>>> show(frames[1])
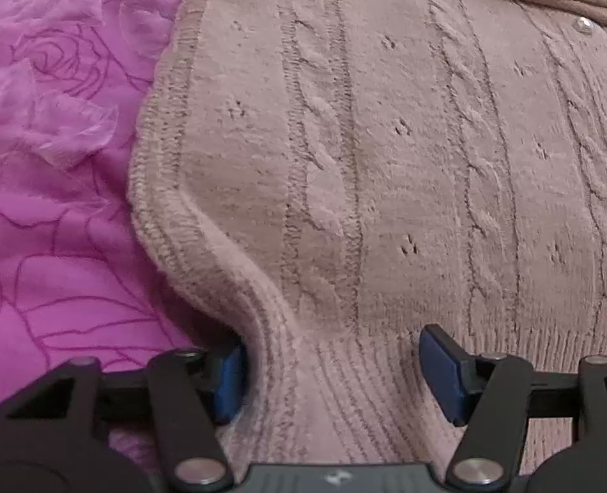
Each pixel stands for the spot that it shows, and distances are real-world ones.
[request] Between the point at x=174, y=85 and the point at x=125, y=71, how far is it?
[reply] In the real scene, the point at x=125, y=71 and the point at x=174, y=85 are separated by 0.031 m, point to point.
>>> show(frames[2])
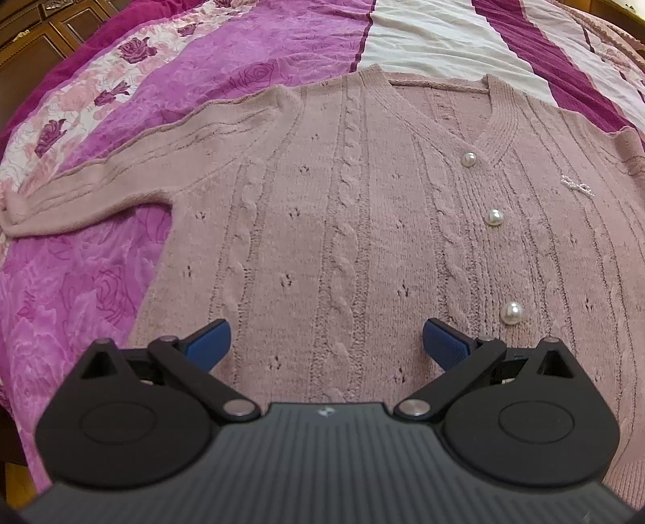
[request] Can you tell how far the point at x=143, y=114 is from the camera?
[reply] The range from the camera to the point at x=143, y=114 is 0.354 m.
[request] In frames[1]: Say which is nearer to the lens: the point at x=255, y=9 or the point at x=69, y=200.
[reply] Of the point at x=255, y=9 and the point at x=69, y=200, the lower depth value goes to the point at x=69, y=200.
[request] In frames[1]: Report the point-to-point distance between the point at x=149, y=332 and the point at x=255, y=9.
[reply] The straight-line distance between the point at x=149, y=332 and the point at x=255, y=9 is 0.153 m.
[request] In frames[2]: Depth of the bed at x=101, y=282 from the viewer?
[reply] The bed at x=101, y=282 appears at a camera distance of 0.193 m.
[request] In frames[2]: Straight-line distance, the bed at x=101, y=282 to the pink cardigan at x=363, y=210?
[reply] As the crow flies, the bed at x=101, y=282 to the pink cardigan at x=363, y=210 is 0.217 m.
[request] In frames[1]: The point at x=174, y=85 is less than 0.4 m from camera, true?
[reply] yes
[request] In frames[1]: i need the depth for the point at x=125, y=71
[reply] From the lens, the point at x=125, y=71 is about 0.177 m away.
